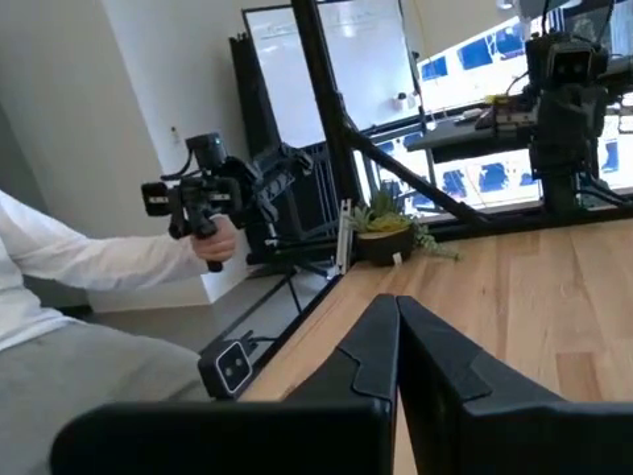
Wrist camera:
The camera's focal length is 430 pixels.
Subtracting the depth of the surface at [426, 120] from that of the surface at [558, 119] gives -2.90 meters.
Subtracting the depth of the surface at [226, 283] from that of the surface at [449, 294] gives -2.29 meters.
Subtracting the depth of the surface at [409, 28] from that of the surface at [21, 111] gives -0.57 meters.
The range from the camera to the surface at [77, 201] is 2.72 meters.
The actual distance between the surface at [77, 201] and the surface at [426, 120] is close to 2.52 meters.
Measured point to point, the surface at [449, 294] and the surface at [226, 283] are 2.42 meters apart.
